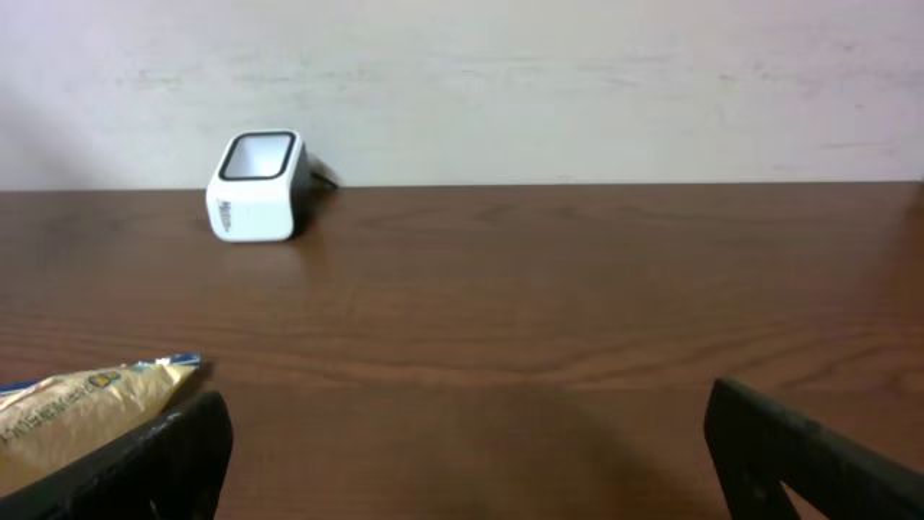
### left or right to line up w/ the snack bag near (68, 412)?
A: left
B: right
A

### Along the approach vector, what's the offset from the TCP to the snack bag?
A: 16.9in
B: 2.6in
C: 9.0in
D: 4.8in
D

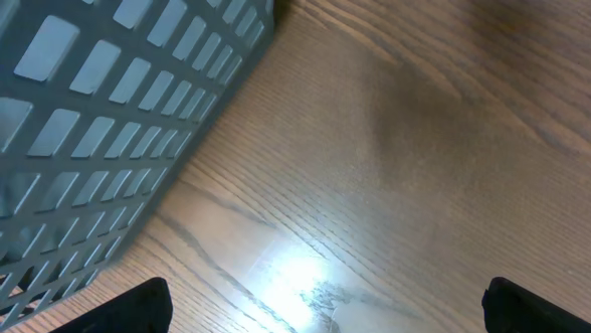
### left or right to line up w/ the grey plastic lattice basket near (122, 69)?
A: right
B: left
B

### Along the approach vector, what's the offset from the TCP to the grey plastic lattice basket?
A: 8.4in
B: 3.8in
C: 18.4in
B

